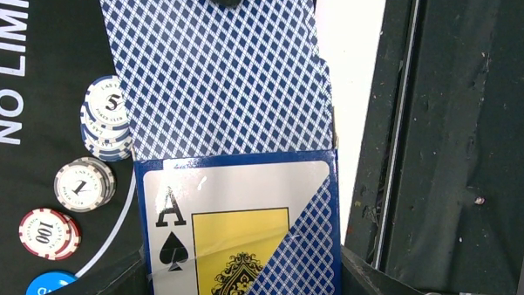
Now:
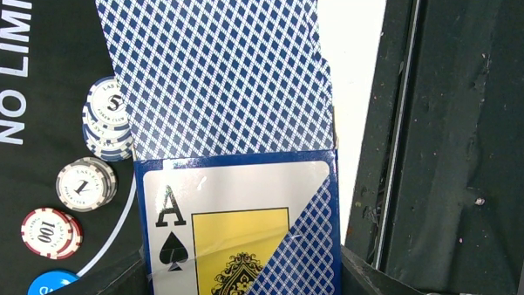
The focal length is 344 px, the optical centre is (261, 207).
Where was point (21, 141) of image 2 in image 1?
[18, 141]
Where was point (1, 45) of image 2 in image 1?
out of view
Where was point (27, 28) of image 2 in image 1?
[24, 27]
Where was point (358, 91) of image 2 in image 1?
[358, 90]
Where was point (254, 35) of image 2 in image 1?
[254, 36]
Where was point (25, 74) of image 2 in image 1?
[22, 74]
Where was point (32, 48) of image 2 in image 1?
[29, 47]
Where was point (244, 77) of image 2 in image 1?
[243, 76]
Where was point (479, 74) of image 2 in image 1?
[479, 73]
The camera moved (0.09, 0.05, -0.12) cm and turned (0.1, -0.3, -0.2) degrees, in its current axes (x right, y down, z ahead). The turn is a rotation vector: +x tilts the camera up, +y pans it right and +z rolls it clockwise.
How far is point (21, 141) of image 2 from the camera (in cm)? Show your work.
Match in image 1: (18, 141)
Lens distortion: small
Without the rotation = (18, 141) rotated by (-0.1, 0.3, 0.2) degrees = (21, 141)
Disparity in x = 21 - 21 = 0 px, too small to triangulate
Estimated depth ≈ 27.8 cm
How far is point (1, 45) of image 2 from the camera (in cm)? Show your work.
Match in image 1: out of view, so can't triangulate
Estimated depth ≈ 26.8 cm
